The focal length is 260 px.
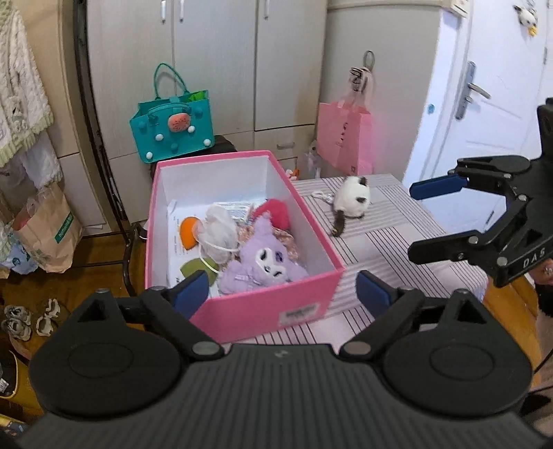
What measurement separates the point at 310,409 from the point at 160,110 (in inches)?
36.82

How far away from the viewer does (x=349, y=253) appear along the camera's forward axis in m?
0.43

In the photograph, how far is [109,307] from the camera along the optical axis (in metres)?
0.07

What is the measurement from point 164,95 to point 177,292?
3.432ft

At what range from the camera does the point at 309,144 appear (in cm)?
139.4

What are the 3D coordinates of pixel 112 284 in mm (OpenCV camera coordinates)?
(-815, 345, 1033)

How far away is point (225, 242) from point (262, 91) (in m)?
0.96

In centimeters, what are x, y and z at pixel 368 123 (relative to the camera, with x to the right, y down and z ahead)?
(32.8, -33.4, 87.8)

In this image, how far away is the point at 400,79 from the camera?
2.398 feet

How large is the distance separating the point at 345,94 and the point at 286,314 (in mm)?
969

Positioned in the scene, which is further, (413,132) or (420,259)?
(413,132)

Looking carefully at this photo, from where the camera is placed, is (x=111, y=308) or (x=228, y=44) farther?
(x=228, y=44)

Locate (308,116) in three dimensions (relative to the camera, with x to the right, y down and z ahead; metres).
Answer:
(0.150, -0.509, 1.283)

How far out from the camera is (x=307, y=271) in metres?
0.36

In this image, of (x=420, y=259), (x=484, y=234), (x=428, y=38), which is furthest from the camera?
(x=428, y=38)

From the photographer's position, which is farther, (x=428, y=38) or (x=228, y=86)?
(x=228, y=86)

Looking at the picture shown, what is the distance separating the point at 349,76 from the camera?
3.247 feet

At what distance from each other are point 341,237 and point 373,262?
76mm

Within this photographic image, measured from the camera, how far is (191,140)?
0.91m

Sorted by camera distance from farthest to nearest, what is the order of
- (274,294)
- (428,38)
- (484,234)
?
(428,38)
(274,294)
(484,234)

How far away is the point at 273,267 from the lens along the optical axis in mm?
330

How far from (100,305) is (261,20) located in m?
1.17

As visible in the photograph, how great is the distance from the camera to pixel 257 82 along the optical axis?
105.4 cm
